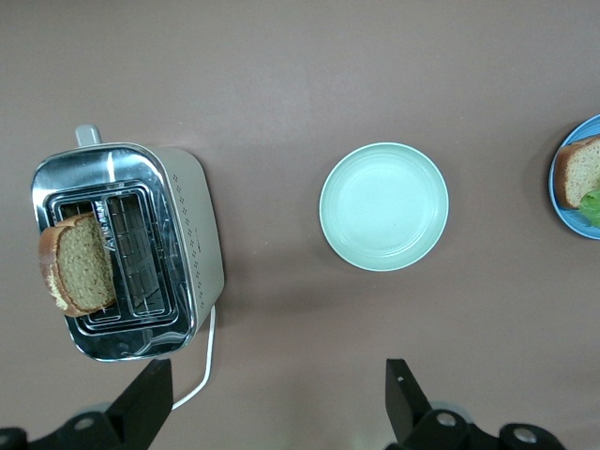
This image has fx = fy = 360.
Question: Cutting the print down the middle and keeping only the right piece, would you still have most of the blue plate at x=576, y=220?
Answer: yes

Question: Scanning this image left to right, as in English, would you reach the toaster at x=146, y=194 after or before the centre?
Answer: before

